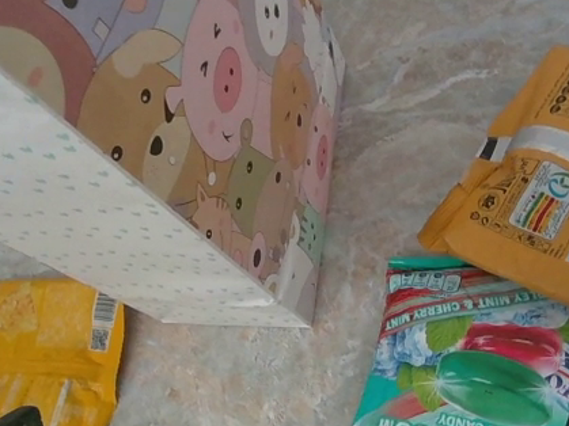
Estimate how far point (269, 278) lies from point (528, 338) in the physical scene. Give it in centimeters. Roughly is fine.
13 centimeters
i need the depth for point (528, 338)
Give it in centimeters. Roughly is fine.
24 centimeters
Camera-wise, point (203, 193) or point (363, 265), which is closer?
point (203, 193)
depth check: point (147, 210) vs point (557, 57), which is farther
point (557, 57)
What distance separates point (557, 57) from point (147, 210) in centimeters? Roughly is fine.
25 centimeters
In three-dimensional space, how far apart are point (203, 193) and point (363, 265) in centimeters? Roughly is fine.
15 centimeters
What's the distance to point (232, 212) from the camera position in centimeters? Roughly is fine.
24 centimeters
